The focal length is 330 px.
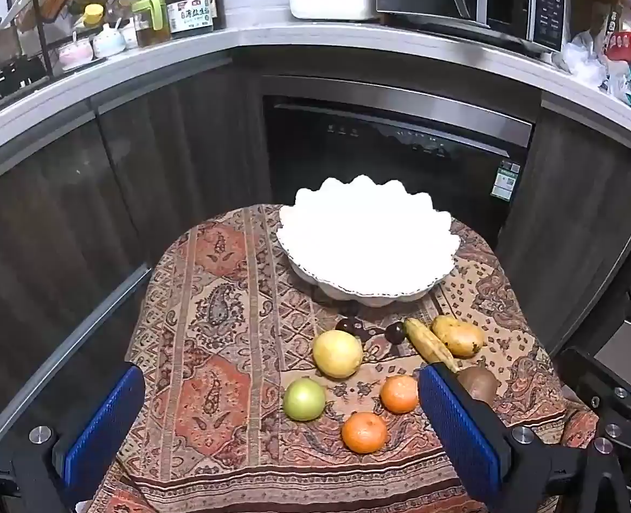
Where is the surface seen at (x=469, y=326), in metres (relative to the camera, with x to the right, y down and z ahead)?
(0.208, 0.091, 0.408)

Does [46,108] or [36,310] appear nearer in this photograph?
[46,108]

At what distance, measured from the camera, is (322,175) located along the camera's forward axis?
80.6cm

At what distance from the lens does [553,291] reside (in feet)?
2.245

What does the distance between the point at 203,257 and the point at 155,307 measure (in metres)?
0.127

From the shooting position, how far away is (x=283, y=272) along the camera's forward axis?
53.3 centimetres

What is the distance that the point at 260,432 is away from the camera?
335 millimetres

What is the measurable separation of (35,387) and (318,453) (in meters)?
0.502

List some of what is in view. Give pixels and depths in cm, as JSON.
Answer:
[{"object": "white scalloped bowl", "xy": [367, 248], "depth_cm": 56.6}, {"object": "dishwasher", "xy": [394, 156], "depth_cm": 69.1}, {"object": "patterned cloth", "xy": [220, 390], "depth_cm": 37.2}, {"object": "green fruit", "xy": [304, 399], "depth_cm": 33.1}, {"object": "yellow round fruit", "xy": [337, 353], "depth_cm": 37.0}]

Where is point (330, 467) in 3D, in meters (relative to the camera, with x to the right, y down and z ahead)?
(0.021, 0.223, 0.306)

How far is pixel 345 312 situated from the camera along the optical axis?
47.4 cm

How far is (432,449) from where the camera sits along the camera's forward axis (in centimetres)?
31.7

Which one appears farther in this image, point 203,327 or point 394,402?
point 203,327

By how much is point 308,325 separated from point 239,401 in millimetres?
144

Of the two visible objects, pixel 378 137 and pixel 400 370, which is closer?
pixel 400 370

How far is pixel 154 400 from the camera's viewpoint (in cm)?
35.5

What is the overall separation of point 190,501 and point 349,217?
511 millimetres

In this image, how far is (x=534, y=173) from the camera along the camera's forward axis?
55.7 cm
